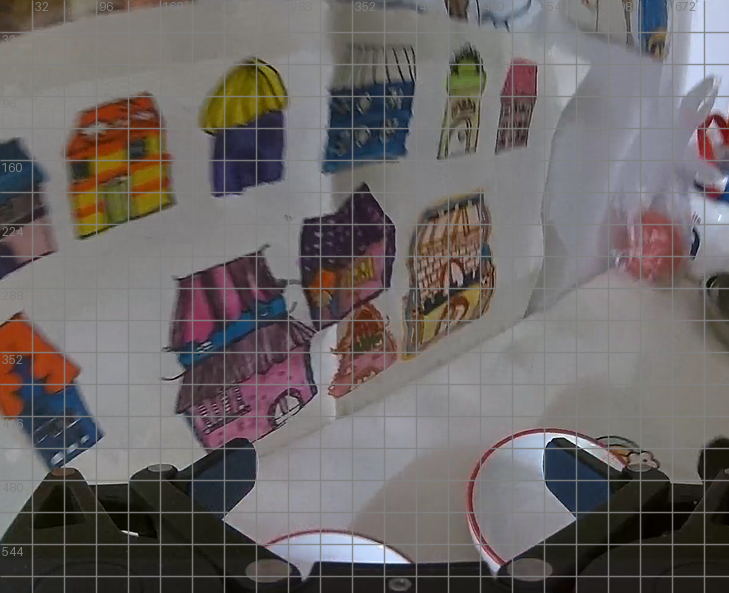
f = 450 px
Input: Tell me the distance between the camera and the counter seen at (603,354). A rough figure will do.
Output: Looks like 31 centimetres.
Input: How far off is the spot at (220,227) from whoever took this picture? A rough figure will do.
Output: The camera is 18 centimetres from the spot at (220,227).
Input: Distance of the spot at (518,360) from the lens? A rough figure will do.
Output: Depth: 31 centimetres.
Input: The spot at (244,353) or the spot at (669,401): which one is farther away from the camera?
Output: The spot at (669,401), it's more distant.
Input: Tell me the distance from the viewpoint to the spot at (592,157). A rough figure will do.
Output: It's 34 centimetres away.
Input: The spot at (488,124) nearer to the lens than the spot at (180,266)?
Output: No
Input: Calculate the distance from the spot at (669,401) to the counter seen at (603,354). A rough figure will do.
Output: Around 7 centimetres.
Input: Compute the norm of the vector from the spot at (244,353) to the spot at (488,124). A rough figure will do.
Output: Estimated: 19 centimetres.
